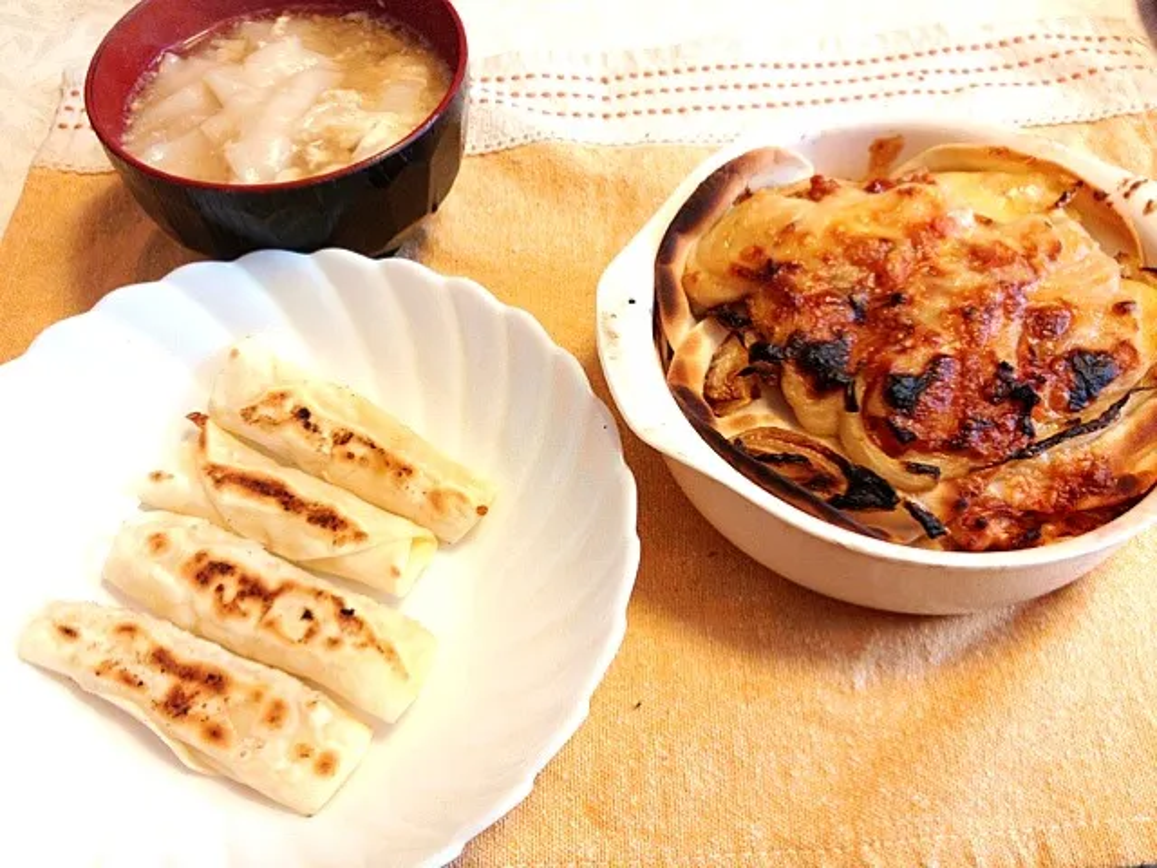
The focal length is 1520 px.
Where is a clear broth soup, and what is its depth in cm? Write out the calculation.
Pixel: (282, 98)
Edge pixels: (127, 127), (445, 69)
Apparent size = sqrt((445 - 127)**2 + (127 - 69)**2) = 323 px
Physical size ~ 10.0 cm
Depth = focal length * physical size / apparent size = 1520 * 10.0 / 323 = 47.1 cm
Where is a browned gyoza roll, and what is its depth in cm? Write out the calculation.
Pixel: (203, 700)
Edge pixels: (33, 621), (351, 773)
Apparent size = sqrt((351 - 33)**2 + (773 - 621)**2) = 352 px
Physical size ~ 9.0 cm
Depth = focal length * physical size / apparent size = 1520 * 9.0 / 352 = 38.9 cm
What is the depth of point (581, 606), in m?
0.40
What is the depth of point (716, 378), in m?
0.41
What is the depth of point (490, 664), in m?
0.40
